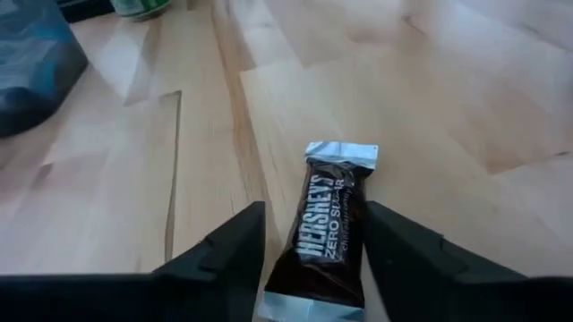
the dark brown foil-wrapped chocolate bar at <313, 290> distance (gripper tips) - 3.4 centimeters
